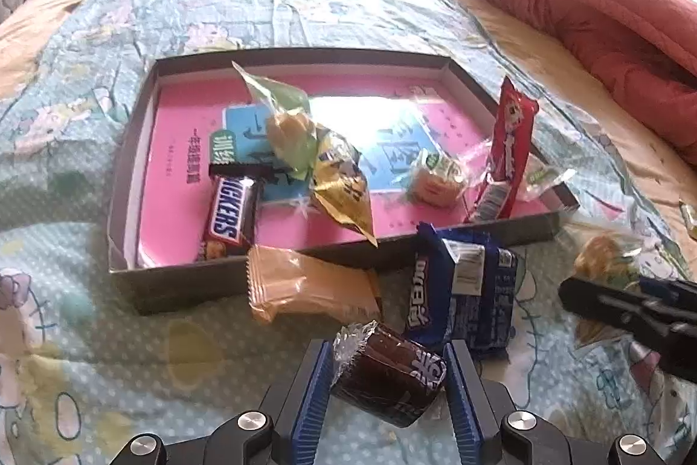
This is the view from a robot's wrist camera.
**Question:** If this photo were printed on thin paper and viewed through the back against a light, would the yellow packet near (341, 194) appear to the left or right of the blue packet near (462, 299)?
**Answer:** Right.

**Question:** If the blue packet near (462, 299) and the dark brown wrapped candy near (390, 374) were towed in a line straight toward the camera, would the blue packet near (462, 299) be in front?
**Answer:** No.

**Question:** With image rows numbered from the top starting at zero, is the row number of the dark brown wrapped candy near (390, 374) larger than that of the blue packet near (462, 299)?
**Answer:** Yes.

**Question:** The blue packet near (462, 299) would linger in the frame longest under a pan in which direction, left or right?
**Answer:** Right.

